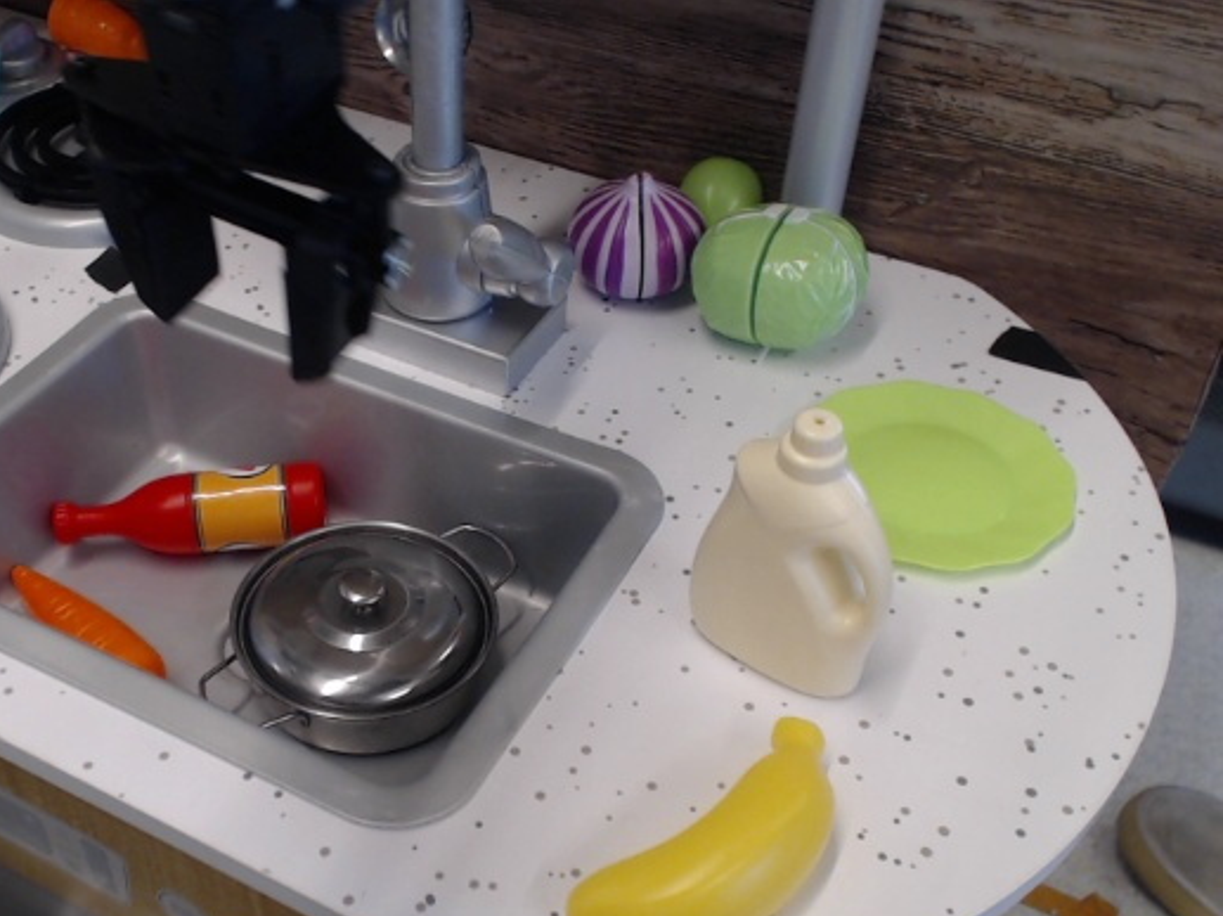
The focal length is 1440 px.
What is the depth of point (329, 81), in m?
0.371
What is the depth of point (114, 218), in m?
0.390
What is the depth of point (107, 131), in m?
0.381
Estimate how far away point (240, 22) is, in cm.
32.9
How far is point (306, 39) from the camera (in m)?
0.354
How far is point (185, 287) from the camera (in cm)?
41.9
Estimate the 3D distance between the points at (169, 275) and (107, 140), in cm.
4.2
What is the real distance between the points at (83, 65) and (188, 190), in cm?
4.3
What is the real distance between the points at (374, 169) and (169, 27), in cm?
5.7
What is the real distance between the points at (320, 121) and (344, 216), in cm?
2.7
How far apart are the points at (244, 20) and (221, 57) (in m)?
0.010
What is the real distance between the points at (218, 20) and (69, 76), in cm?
7.1
